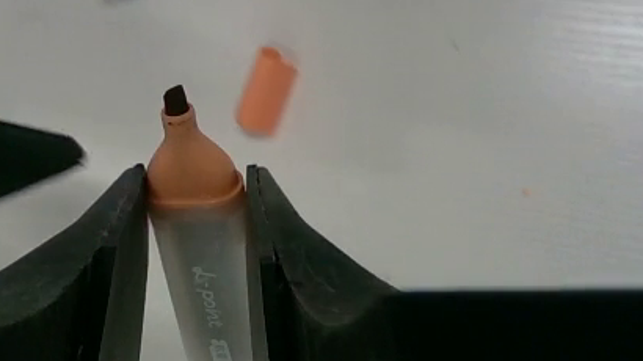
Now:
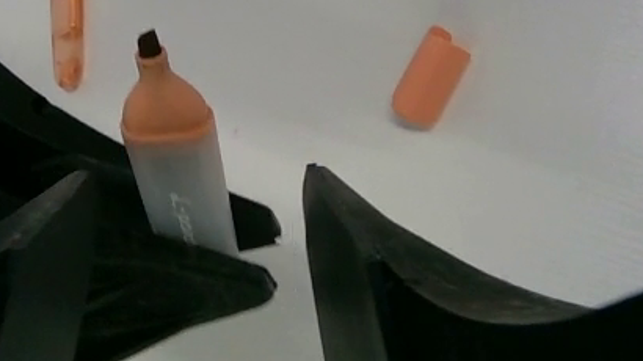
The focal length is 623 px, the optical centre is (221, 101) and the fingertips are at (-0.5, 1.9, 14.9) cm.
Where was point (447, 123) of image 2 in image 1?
[285, 129]
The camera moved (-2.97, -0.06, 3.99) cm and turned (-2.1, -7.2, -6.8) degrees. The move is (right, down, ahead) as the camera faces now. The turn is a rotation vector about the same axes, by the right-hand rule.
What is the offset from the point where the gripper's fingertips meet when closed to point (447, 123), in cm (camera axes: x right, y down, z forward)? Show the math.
In image 1: (285, 129)
Lens distortion: small
With the camera's turn undone = (285, 129) rotated by (2.1, 7.2, 6.8) degrees = (363, 119)
Parallax in x = 363 − 447 = -84 px
Pixels from centre = 363 − 221 = 142 px
Depth = (focal length × move right − pixels from centre × move ahead) / parallax = (623 × (-2.97) − 142 × 3.99) / (-84) = (-1850.31 − 566.58) / (-84) = -2416.89 / (-84) = 28.8 cm
Right of the camera = (x − centre x) × depth / focal length = (447 − 221) × 28.8 / 623 = 10.4 cm
Down from the camera = (y − centre y) × depth / focal length = (123 − 101) × 28.8 / 623 = 1.0 cm
From the fingertips = (right, down, depth) − fingertips = (10.4, 1.0, 28.8) − (-0.5, 1.9, 14.9) = (10.9, -0.9, 13.9) cm
Between the fingers? no
